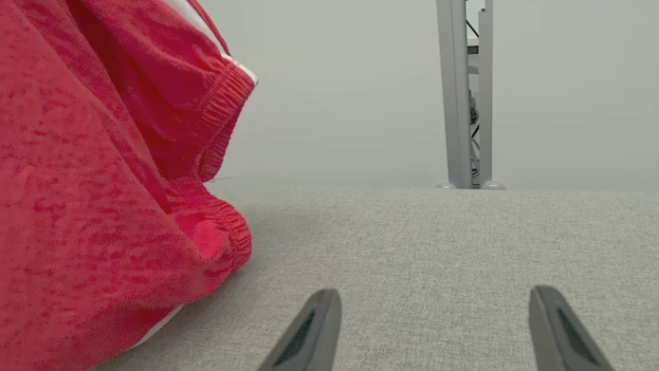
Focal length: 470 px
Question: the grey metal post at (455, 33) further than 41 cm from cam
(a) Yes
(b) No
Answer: a

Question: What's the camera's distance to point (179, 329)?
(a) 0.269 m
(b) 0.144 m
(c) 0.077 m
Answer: a

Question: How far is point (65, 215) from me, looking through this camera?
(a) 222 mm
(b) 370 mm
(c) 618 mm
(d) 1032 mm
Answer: a

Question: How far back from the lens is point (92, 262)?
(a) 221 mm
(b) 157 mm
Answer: a

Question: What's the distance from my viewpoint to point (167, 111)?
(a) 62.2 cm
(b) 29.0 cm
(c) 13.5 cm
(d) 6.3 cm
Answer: b

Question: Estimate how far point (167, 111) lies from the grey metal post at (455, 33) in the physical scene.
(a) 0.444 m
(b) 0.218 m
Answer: a

